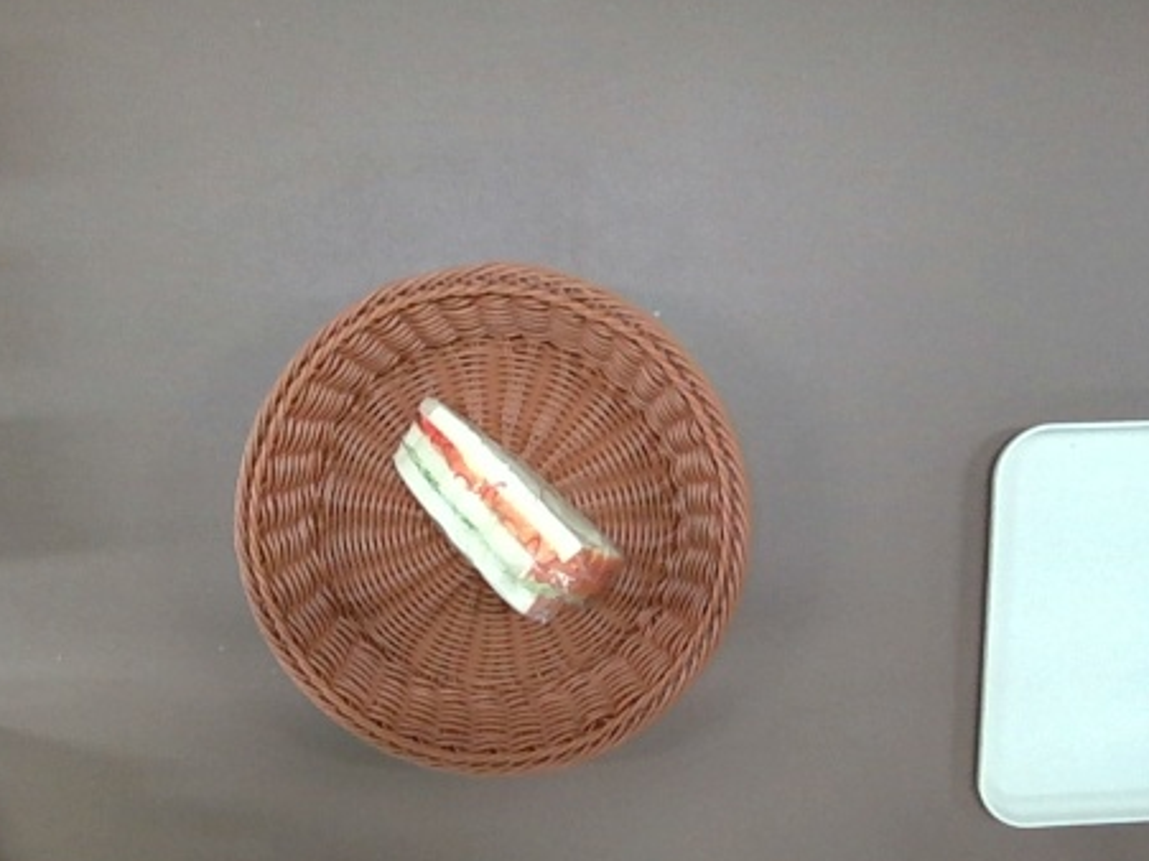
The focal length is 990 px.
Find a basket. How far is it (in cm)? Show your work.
Pixel: (378, 620)
Endpoints: (238, 519), (747, 519)
Apparent size = 747 - 238 = 509 px
Actual size ≈ 28.9 cm
Depth = focal length × actual size / apparent size = 990 × 28.9 / 509 = 56.2 cm
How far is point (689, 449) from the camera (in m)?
0.574
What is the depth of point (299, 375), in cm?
54.4
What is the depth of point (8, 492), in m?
0.609
